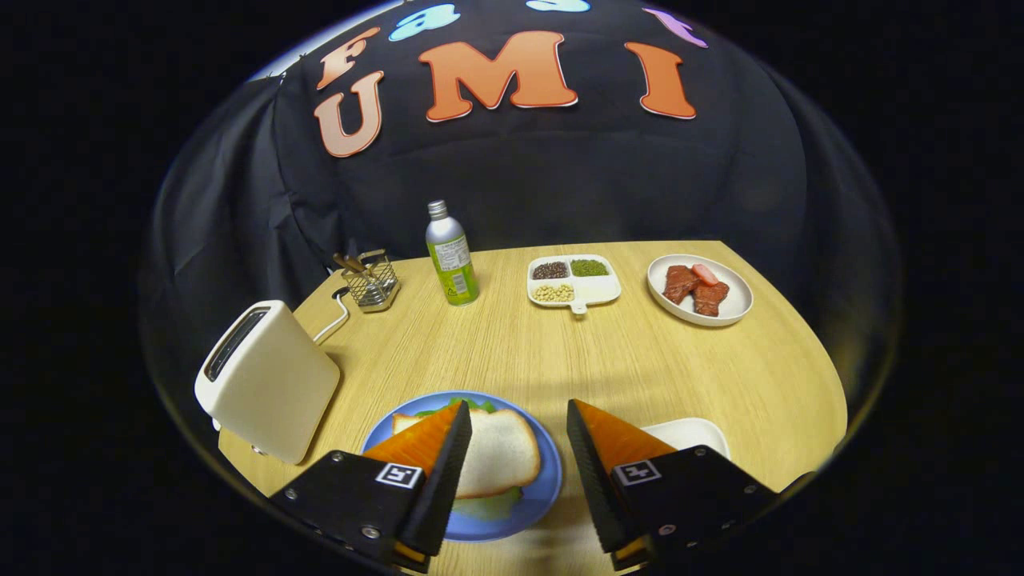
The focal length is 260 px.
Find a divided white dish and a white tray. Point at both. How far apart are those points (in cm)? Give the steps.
Divided white dish: at (574, 282), depth ≈ 44.4 cm
White tray: at (690, 432), depth ≈ 19.6 cm
Offset across the image ≈ 21.0 cm
Depth offset = 44.4 - 19.6 = 24.8 cm
Total distance = √(offset across the image² + depth offset²) = √(21.0² + 24.8²) = 32.5 cm
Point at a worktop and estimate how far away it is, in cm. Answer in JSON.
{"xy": [513, 351], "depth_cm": 34.8}
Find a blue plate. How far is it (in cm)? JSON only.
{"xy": [542, 489], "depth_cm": 17.0}
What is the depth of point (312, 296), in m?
0.553
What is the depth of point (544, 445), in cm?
20.8
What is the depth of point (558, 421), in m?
0.250
